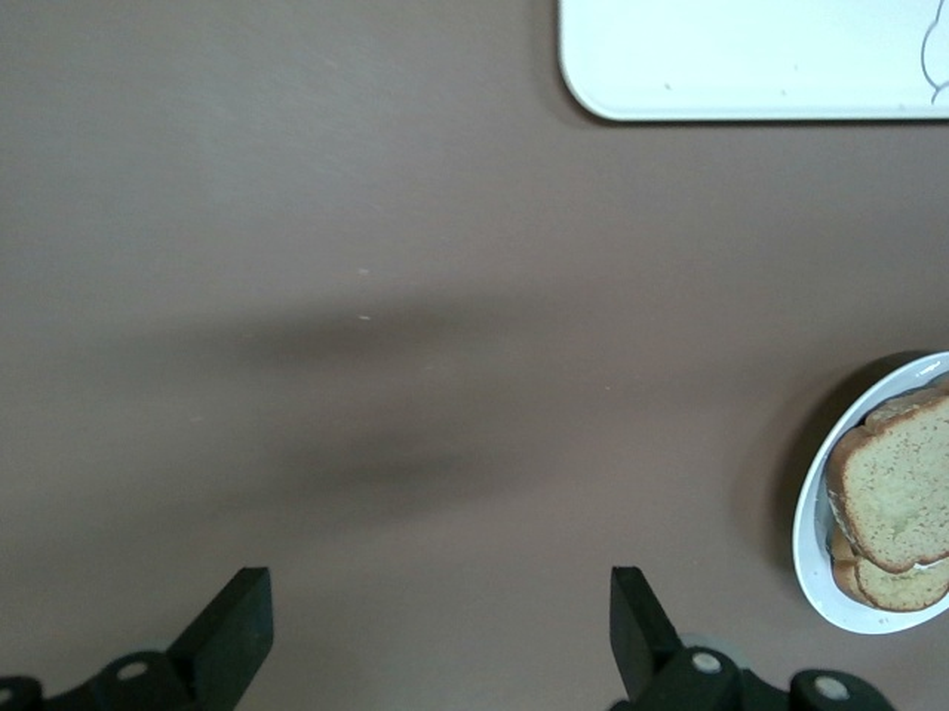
- If the end effector should aim straight at the white plate at (845, 613), what in-plane move is needed? I need it in centimetres. Count left and up as positive.
= (-28.5, -14.9)
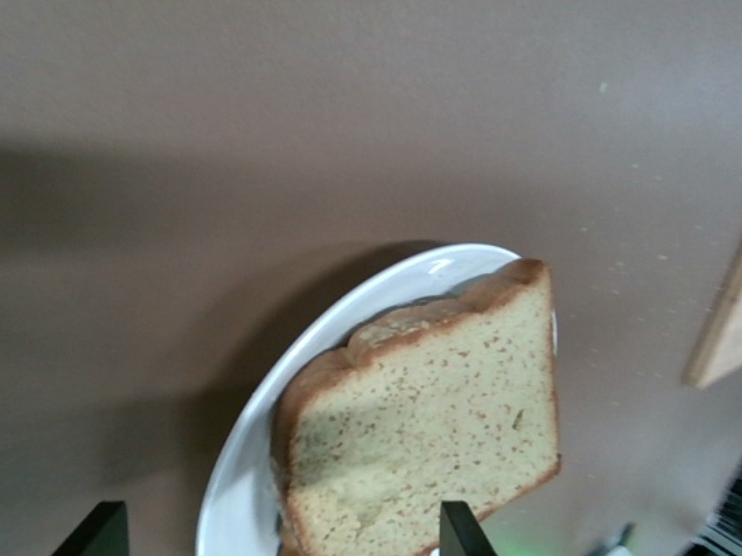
- If the end effector should aim straight at the white plate at (237, 537), what in-plane move is needed? I need it in centimetres. Use signs: + is left and up.
= (2.5, -4.0)
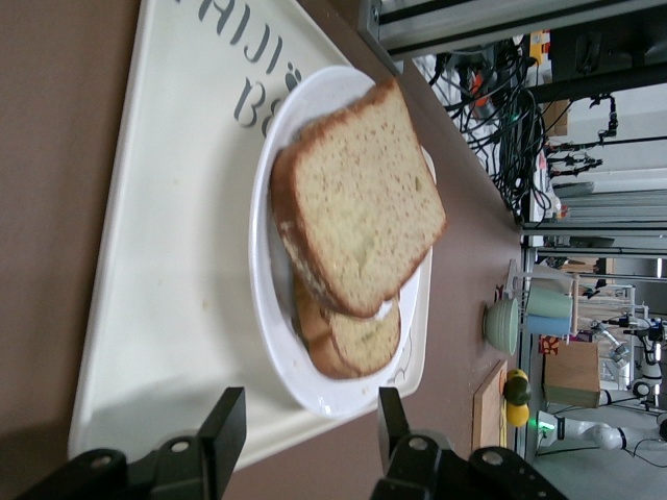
- If the end effector should aim straight at the white plate at (335, 85), what in-plane move is needed? I need it in centimetres. Positive means left and up.
= (-0.9, 15.7)
